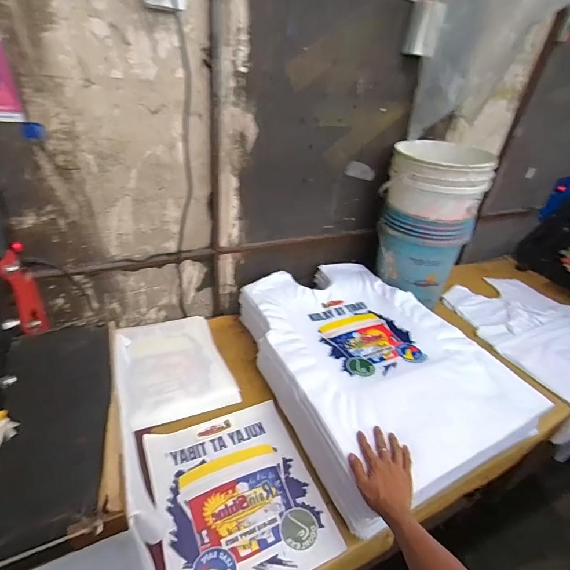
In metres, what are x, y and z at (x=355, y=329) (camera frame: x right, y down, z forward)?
(0.209, 0.132, 1.028)

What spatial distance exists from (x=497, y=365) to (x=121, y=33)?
1160mm

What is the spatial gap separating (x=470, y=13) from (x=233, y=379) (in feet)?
4.051

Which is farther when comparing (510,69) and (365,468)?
(510,69)

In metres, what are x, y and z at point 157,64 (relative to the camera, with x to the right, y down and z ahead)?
(-0.286, -0.496, 0.777)

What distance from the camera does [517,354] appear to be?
1181 mm

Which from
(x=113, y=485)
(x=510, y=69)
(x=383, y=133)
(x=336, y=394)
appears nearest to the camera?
(x=113, y=485)

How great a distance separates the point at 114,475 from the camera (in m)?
0.447

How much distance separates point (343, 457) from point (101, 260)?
77.9 cm

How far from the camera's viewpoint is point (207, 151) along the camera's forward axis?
0.921 meters

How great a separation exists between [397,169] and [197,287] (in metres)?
0.755

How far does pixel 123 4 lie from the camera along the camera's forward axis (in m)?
0.695

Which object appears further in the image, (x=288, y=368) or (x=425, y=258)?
(x=425, y=258)

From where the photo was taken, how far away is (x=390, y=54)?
103.3cm

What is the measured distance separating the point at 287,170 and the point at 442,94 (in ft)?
1.792

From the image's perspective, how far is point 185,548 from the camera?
0.621 metres

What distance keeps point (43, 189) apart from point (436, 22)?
3.826ft

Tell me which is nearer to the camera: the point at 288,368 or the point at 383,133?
the point at 288,368

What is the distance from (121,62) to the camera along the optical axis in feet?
2.448

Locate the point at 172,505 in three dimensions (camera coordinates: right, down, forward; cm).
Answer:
(-22.0, 43.2, 67.5)

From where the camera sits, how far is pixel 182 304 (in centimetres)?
112.8

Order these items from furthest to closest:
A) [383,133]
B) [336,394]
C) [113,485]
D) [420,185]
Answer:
[383,133] → [420,185] → [336,394] → [113,485]

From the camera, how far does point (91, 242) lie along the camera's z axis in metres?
0.895
